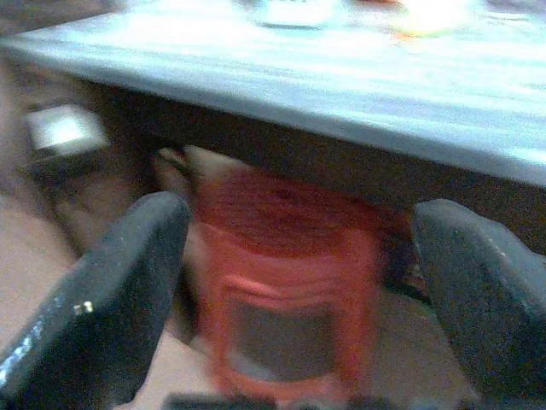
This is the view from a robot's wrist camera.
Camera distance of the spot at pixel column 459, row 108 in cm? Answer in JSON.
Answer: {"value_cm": 22.0}
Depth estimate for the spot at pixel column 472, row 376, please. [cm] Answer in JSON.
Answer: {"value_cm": 7.4}
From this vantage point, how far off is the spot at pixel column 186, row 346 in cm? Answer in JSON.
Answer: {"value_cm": 88.0}
